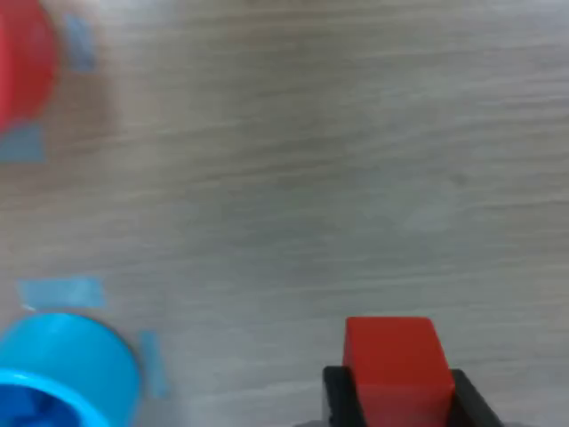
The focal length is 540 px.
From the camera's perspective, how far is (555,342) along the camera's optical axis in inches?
12.76

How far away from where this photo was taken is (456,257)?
306 mm

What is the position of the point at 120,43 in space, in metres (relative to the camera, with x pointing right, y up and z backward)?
(-0.079, 0.084, -0.266)

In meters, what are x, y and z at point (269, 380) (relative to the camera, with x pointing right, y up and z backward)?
(-0.008, -0.098, -0.325)

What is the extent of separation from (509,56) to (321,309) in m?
0.166

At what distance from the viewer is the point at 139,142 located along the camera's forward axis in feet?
0.922

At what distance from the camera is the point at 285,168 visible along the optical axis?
28.8cm

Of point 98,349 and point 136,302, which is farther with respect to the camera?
point 136,302

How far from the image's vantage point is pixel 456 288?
31.2 cm

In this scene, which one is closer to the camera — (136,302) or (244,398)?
(136,302)

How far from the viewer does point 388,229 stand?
0.300 meters

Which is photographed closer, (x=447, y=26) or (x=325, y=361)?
(x=447, y=26)

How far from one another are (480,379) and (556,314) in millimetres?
59

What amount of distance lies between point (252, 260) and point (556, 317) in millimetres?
180

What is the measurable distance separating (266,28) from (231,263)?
0.411 feet

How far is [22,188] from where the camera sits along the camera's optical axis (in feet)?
0.938

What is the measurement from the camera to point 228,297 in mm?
308

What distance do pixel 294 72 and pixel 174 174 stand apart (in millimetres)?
82

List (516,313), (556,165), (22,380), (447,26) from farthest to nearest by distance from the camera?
(516,313), (556,165), (447,26), (22,380)

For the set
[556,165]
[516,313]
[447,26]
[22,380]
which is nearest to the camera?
[22,380]

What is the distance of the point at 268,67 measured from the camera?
272 millimetres

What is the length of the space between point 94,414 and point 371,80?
0.204 metres

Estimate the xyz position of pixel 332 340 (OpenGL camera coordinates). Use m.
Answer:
(0.028, -0.073, -0.319)
